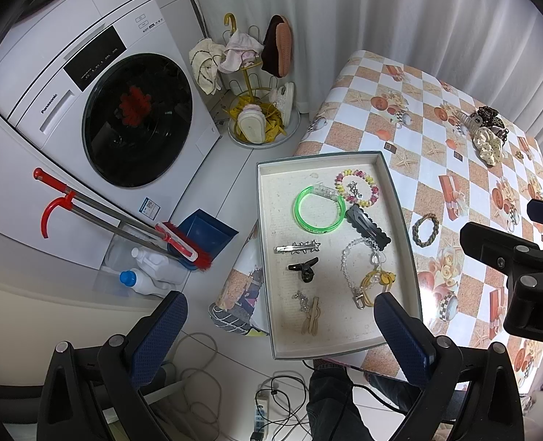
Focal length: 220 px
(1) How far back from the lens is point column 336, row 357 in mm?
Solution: 264 millimetres
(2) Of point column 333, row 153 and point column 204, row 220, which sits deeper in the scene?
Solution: point column 204, row 220
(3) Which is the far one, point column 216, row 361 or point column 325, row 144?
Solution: point column 216, row 361
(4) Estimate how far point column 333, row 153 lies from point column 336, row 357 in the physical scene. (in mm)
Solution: 309 millimetres
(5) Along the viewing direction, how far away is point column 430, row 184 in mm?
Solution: 335 millimetres
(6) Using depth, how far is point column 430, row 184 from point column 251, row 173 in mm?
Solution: 839 millimetres
